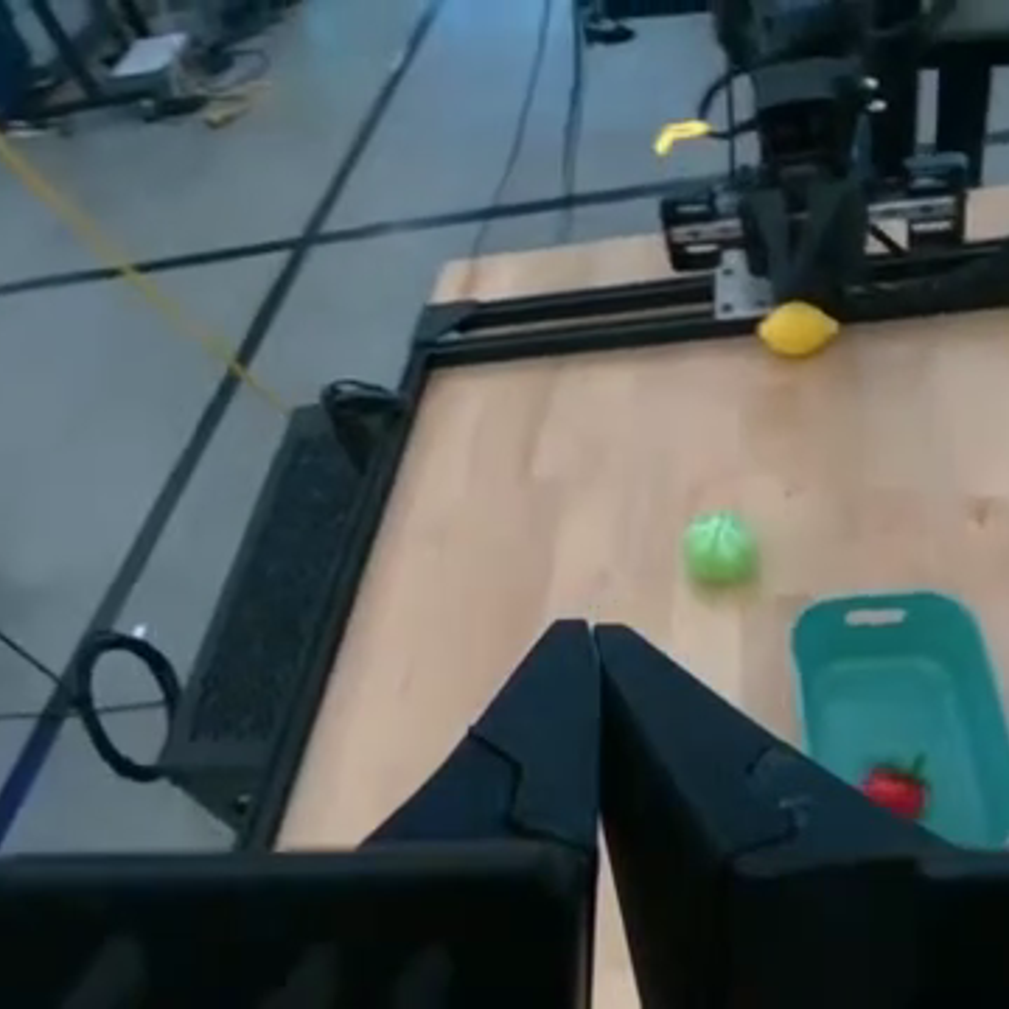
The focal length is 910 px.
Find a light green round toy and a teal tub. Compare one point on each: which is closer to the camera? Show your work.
Light green round toy: at (724, 550), depth ≈ 60.4 cm
Teal tub: at (931, 688), depth ≈ 53.8 cm
Comparison: 53.8 < 60.4
Closer to the camera: teal tub
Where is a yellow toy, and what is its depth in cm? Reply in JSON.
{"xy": [800, 332], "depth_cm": 74.1}
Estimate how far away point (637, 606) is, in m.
0.636
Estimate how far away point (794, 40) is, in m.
0.533
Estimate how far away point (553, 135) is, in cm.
286.8
